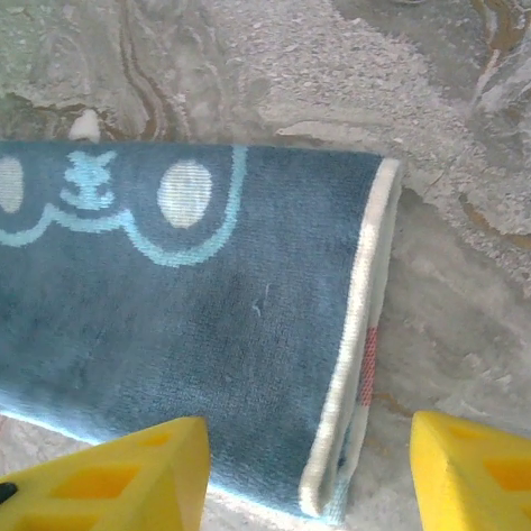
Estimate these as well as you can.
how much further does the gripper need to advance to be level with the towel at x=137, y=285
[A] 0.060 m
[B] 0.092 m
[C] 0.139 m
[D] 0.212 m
[B]

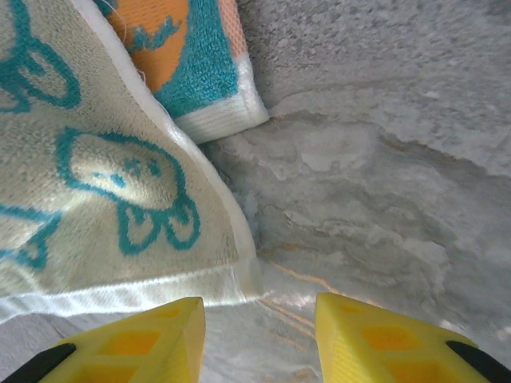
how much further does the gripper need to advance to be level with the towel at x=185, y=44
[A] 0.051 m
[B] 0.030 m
[A]

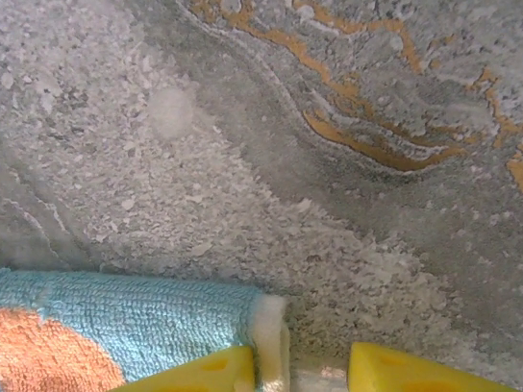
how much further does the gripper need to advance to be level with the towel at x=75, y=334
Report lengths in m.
0.008 m

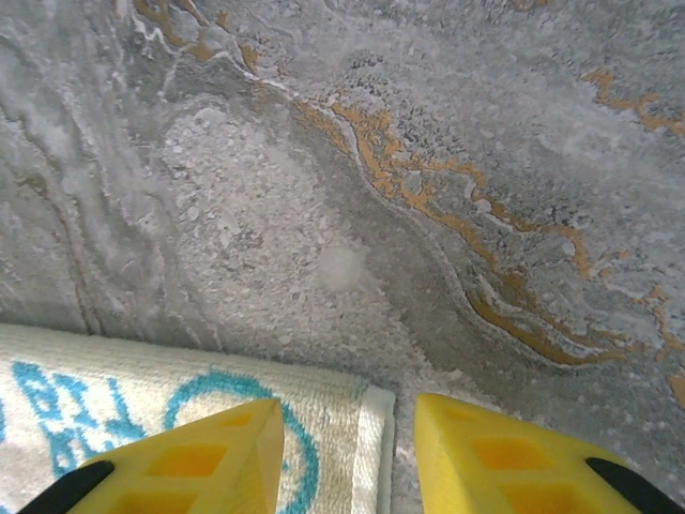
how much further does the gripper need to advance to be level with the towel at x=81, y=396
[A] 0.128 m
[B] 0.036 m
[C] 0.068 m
[B]

